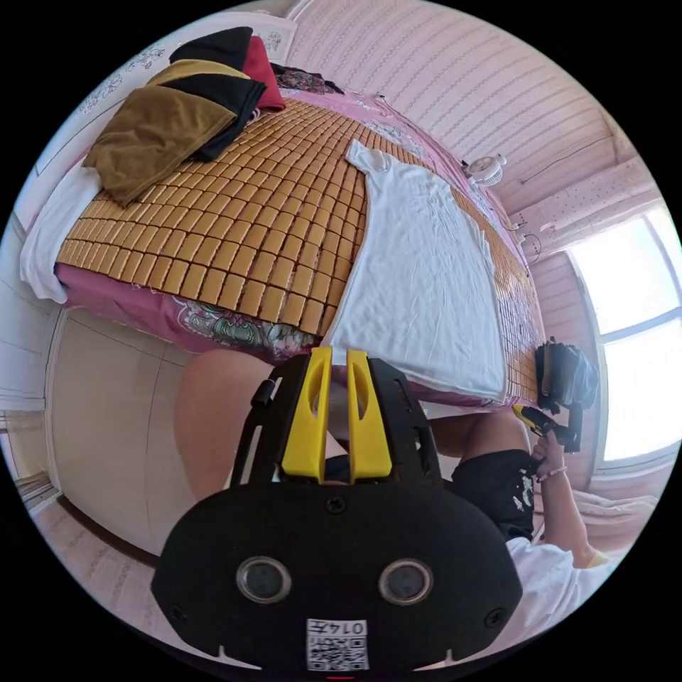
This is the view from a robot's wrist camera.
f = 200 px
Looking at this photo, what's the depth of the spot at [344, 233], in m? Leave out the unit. 0.273
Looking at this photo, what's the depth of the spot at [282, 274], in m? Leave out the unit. 0.215
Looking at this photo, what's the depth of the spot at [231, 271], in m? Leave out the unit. 0.193
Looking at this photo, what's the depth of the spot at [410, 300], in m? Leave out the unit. 0.301
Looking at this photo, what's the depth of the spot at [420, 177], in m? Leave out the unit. 0.460
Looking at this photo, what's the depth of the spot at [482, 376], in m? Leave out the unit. 0.366
